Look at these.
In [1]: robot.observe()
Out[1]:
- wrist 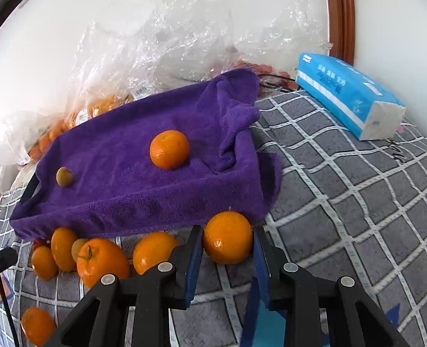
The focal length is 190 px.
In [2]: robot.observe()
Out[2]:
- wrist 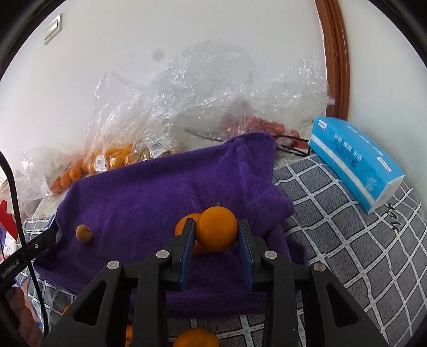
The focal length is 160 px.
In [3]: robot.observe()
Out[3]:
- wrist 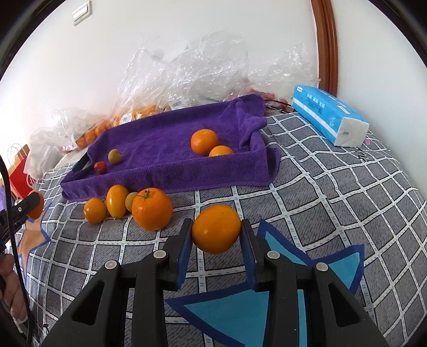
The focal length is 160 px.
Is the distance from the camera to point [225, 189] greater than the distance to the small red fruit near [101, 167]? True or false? False
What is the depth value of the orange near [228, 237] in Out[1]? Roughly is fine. About 102 millimeters from the camera.
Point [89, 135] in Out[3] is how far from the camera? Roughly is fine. 384 millimeters from the camera.
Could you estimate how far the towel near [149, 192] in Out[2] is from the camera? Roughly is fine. I'd say 233 millimeters.
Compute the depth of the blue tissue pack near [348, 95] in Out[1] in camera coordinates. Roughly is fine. Looks like 160 millimeters.
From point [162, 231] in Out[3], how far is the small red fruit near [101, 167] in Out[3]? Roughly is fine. approx 183 millimeters
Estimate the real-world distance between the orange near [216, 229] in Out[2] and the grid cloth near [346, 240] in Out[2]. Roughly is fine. 136 millimeters
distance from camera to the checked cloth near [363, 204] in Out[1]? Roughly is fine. Close to 113 millimeters.
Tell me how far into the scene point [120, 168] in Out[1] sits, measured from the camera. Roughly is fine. The camera is 206 millimeters from point [120, 168] in Out[1].
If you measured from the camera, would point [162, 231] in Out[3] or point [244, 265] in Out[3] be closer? Point [244, 265] in Out[3] is nearer the lens.
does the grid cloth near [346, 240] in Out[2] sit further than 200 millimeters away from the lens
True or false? False
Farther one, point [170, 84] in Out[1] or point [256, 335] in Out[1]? I'd go with point [170, 84] in Out[1].
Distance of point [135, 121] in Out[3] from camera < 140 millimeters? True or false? False
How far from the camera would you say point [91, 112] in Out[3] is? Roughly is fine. Maybe 434 millimeters.
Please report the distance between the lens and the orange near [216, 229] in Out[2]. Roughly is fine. It's roughly 102 millimeters from the lens.
